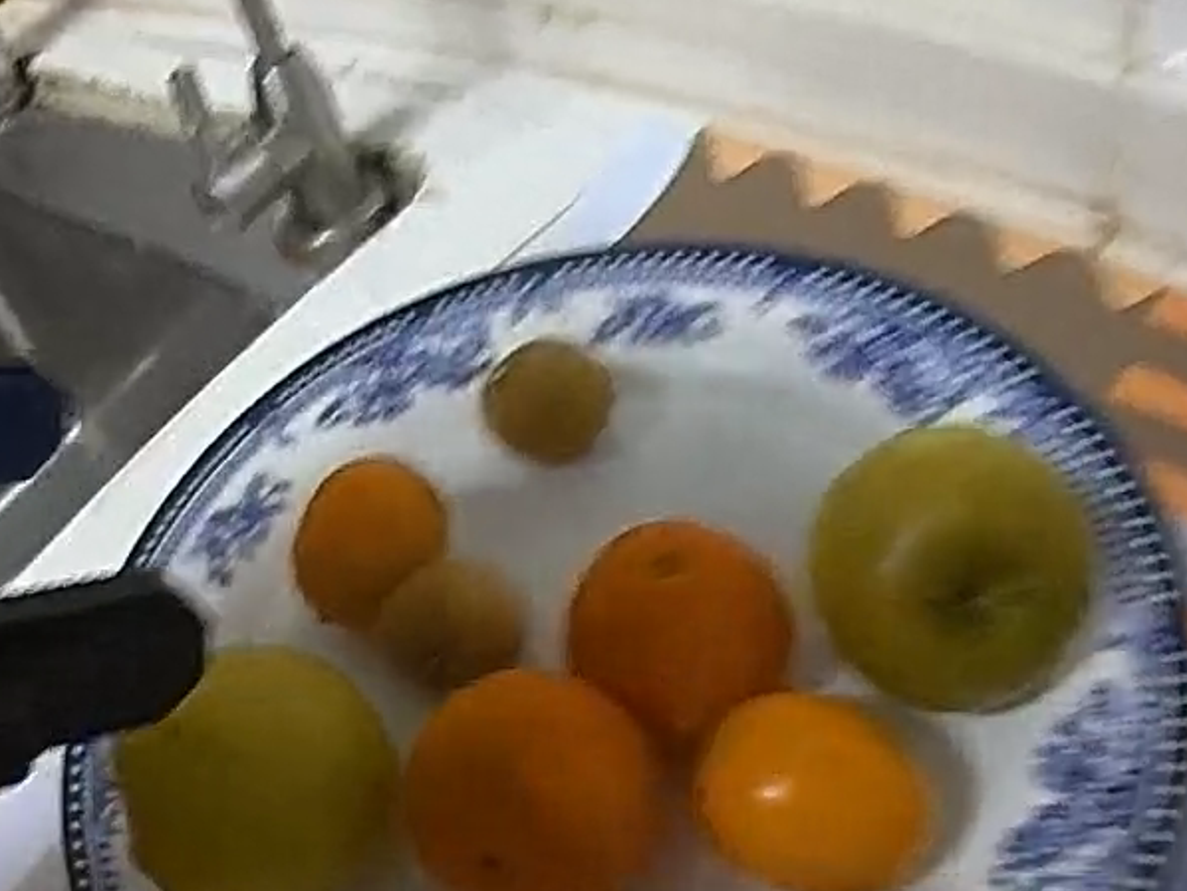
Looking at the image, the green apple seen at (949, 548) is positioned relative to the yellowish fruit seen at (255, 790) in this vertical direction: up.
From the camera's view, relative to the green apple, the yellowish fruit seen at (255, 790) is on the left.
